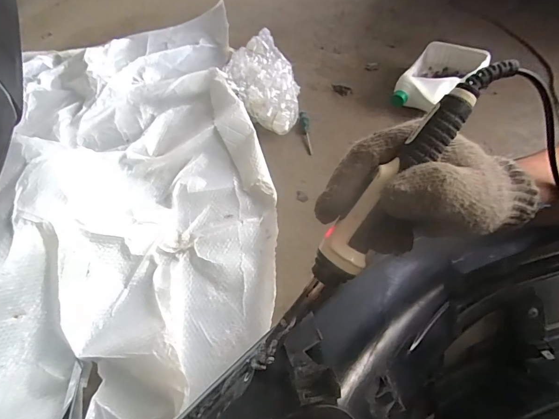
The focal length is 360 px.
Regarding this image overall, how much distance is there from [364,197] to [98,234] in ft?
2.64

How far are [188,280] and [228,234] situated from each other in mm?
162

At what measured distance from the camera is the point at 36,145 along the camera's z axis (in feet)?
3.05

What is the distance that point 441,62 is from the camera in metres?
1.37

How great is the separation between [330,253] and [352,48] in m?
1.58

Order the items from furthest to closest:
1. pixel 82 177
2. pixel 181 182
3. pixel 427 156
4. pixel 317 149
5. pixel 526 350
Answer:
pixel 317 149
pixel 181 182
pixel 82 177
pixel 526 350
pixel 427 156

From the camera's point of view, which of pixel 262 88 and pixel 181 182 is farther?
pixel 262 88

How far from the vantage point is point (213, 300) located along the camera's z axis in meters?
0.84

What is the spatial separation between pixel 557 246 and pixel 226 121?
1.00 meters

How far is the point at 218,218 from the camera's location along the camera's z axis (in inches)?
39.69

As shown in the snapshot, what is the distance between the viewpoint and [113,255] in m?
0.87

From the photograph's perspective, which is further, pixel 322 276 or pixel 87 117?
pixel 87 117

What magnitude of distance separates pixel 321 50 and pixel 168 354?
4.518 ft

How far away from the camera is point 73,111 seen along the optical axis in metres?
1.34

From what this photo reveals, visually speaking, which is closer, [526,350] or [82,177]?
[526,350]

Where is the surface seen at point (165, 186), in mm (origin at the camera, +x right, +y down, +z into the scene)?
(-366, -73, 1117)

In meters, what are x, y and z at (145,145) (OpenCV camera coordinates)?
(-0.467, -0.219, 1.208)

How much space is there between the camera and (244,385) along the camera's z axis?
25.0 centimetres

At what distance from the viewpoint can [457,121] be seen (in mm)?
211

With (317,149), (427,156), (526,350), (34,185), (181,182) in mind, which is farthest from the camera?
(317,149)

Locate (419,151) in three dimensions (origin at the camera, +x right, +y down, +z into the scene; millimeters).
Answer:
(78, -33, 214)

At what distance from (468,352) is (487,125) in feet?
3.49

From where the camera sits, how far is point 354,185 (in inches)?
8.82
